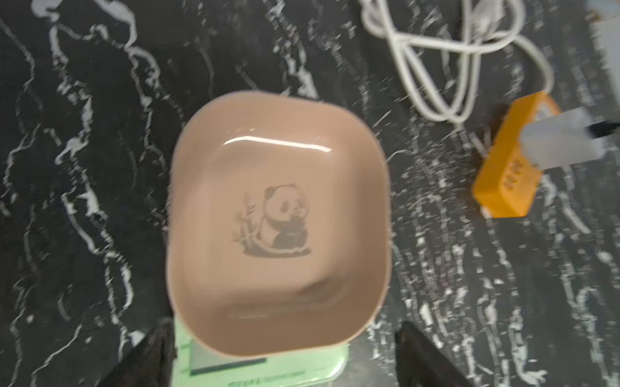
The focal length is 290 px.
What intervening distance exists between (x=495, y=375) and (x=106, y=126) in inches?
17.17

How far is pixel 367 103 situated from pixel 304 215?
146mm

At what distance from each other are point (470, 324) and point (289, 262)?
234 millimetres

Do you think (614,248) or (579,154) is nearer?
(579,154)

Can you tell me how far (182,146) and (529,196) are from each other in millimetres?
368

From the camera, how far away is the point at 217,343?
0.171m

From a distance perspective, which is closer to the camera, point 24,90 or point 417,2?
point 24,90

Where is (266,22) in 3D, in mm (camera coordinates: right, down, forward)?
(-41, -150, 262)

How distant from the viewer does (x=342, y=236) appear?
0.735 feet

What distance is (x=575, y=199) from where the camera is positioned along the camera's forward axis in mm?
442

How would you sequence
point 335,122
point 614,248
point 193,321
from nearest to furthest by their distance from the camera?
point 193,321 → point 335,122 → point 614,248

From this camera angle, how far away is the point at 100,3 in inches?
8.04

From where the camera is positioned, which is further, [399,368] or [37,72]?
[37,72]

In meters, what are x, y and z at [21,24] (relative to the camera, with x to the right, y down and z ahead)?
(-0.201, -0.111, 0.182)

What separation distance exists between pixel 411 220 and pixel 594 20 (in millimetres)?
576

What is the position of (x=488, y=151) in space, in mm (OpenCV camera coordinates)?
(216, -50, 375)

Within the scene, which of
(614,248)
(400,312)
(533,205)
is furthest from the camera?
(614,248)

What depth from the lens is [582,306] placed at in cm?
42.1

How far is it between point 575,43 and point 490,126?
0.868 feet

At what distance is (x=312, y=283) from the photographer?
0.719 ft

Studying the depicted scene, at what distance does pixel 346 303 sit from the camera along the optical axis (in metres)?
0.208

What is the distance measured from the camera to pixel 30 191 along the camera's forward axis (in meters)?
0.180

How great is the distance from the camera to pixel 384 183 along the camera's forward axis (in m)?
0.211
